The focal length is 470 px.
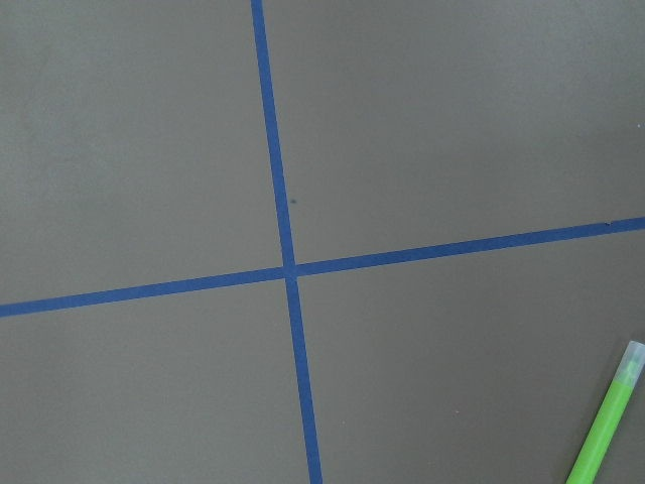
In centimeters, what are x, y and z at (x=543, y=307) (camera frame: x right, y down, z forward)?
(18.3, 5.2, 38.8)

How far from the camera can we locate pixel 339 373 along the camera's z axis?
38.8 centimetres

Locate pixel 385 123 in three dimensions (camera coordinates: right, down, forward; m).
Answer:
(0.055, -0.105, 0.408)

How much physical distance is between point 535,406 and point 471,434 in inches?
2.24

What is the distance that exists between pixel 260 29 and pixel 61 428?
385mm

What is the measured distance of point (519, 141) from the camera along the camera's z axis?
1.321 ft

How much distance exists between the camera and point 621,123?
0.401m

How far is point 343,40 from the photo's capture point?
417 millimetres

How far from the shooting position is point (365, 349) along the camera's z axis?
1.277ft

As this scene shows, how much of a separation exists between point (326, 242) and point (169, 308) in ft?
0.474

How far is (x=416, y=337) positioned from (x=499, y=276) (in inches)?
3.38

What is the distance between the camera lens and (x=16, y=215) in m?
0.412

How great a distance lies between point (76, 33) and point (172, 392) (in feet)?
1.100

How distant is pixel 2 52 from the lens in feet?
1.406

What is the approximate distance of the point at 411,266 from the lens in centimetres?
39.5

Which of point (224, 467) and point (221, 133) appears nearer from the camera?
point (224, 467)

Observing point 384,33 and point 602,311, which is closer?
point 602,311

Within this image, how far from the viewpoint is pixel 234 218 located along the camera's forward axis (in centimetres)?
40.5

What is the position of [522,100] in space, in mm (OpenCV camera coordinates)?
(174, -125, 406)

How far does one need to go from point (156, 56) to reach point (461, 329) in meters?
0.359
